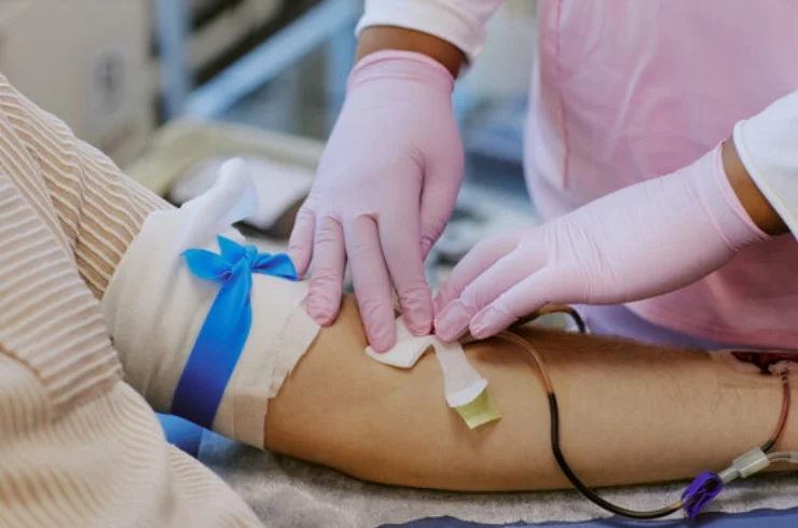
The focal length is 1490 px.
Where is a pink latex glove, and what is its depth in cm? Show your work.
Location: (603, 253)
Endpoints: (438, 308), (739, 205)
Apparent span = √((739 - 438)² + (308 - 205)²) = 318 px
Real span ≈ 20.4 cm
Distance from the camera = focal length × real span / apparent span = 1490 × 20.4 / 318 = 95.6 cm
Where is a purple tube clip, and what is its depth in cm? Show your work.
Location: (701, 492)
Endpoints: (685, 512), (715, 474)
Apparent span = √((715 - 685)² + (512 - 474)²) = 48 px
Real span ≈ 2.9 cm
Distance from the camera = focal length × real span / apparent span = 1490 × 2.9 / 48 = 90.0 cm
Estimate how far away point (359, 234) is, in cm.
100.8
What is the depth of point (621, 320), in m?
1.115
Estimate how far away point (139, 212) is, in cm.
93.6
